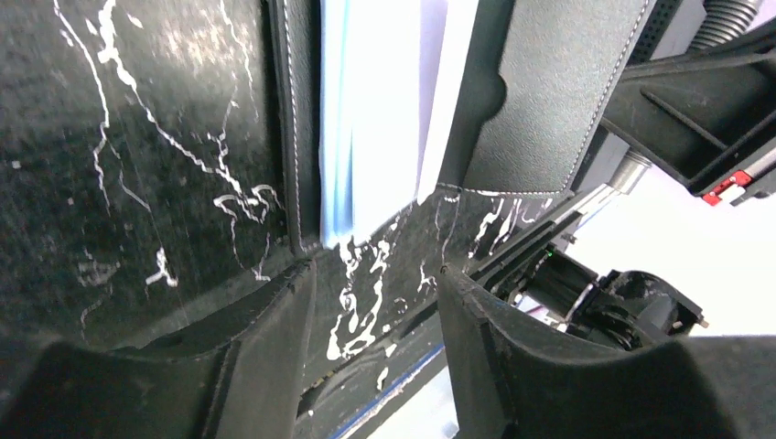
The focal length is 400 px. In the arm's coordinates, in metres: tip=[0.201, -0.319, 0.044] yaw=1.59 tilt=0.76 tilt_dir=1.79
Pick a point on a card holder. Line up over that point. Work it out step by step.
Card holder: pixel (540, 77)
Going straight down, the gripper lands at: (334, 237)
Gap right in the image ≈ 0.085 m
Gap up in the image ≈ 0.052 m
Image right, in the arm's axes = (cos(yaw), sin(yaw)) = (cos(1.59), sin(1.59)) = (-0.019, 1.000)
Image up, in the arm's axes = (-sin(yaw), cos(yaw)) = (-1.000, -0.019)
Move = gap right · image right + gap up · image up = 0.085 · (-0.019, 1.000) + 0.052 · (-1.000, -0.019) = (-0.054, 0.084) m
New position = tip + move = (0.201, -0.319) + (-0.054, 0.084) = (0.147, -0.235) m
Distance to move = √((-0.054)² + 0.084²) = 0.100 m
Lined up already (within 0.02 m)? 0.100 ≥ 0.02, so no
